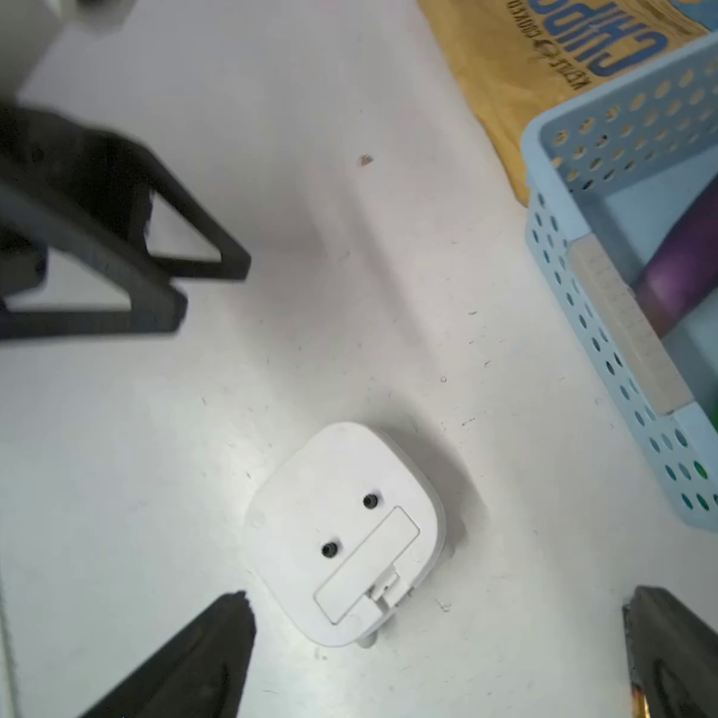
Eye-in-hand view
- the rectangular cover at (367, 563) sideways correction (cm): left 2
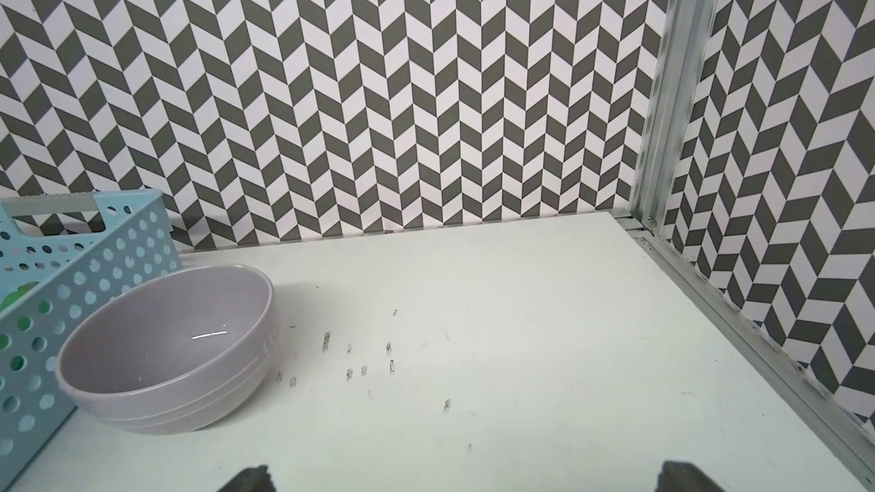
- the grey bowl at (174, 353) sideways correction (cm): left 19
